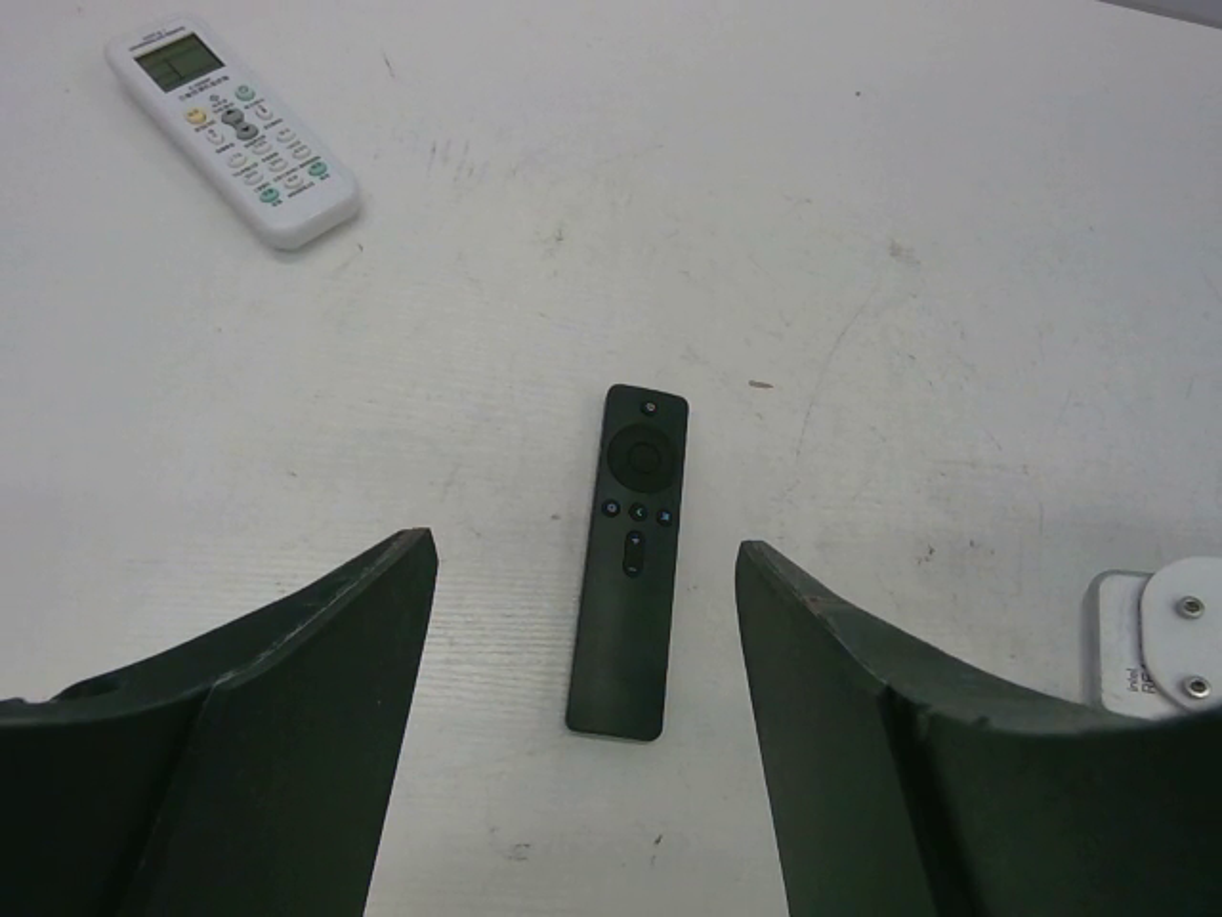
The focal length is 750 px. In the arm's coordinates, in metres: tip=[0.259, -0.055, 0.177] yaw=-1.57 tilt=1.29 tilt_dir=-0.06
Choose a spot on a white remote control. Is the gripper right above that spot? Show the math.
White remote control: pixel (264, 161)
Spot straight below the gripper: (510, 666)
Error right in the image ≈ -0.126 m
Error up in the image ≈ 0.210 m
Image right, in the arm's axes = (cos(yaw), sin(yaw)) = (cos(-1.57), sin(-1.57)) = (0.001, -1.000)
Image up, in the arm's axes = (-sin(yaw), cos(yaw)) = (1.000, 0.001)
Move = error right · image right + error up · image up = -0.126 · (0.001, -1.000) + 0.210 · (1.000, 0.001) = (0.210, 0.126) m
Target = tip + move = (0.259, -0.055) + (0.210, 0.126) = (0.469, 0.071) m
Length of the move = √(0.210² + 0.126²) = 0.245 m
Lined up (within 0.02 m)? 0.245 ≥ 0.02, so no
